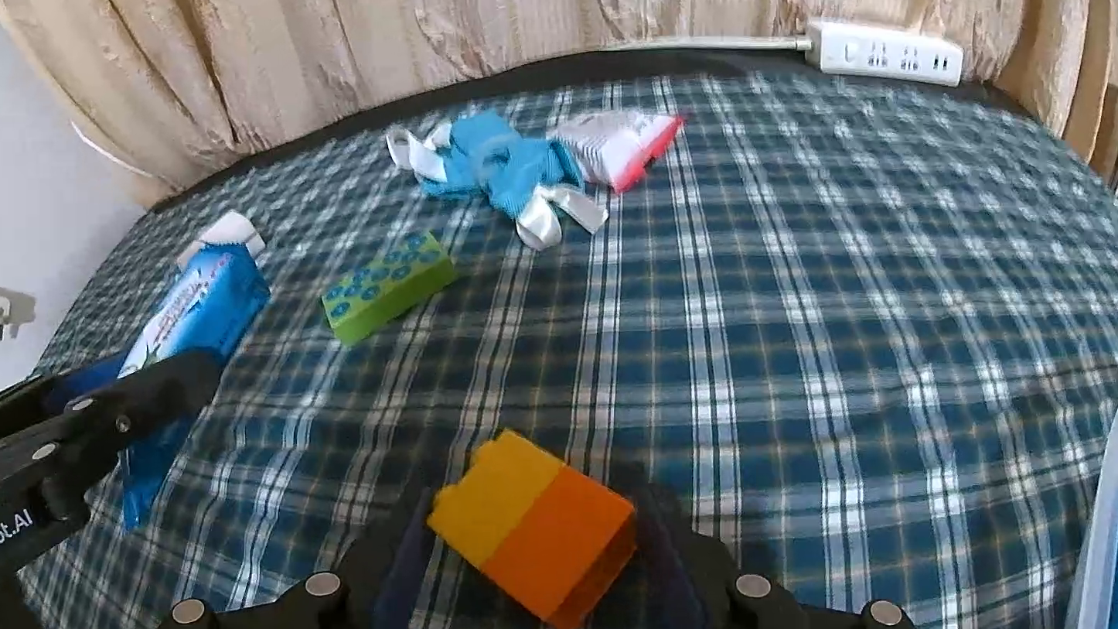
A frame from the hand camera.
Operator: A laser rangefinder at the camera fires one pulse that strikes both the yellow-and-orange toy brick at <548, 533> and the power strip. Does the reflection off the yellow-and-orange toy brick at <548, 533> come back later?
Robot: no
Operator: If you cut the photo vertically between the power strip and the green dotted block at <407, 275>, would the green dotted block at <407, 275> be on the left-hand piece?
Robot: yes
Operator: Would the lens need a longer focus distance for the yellow-and-orange toy brick at <548, 533> than for the power strip?
Robot: no
Operator: If you pan a magnifier downward starting at the photo's top edge, which of the power strip or the green dotted block at <407, 275> does it pass over first?
Robot: the power strip
Operator: Sliding the green dotted block at <407, 275> toward the power strip? Push it right or left, as the camera sees it?
Robot: right
Operator: If a horizontal line swept up the image from its bottom edge, which would it touch first, the power strip or the yellow-and-orange toy brick at <548, 533>?
Robot: the yellow-and-orange toy brick
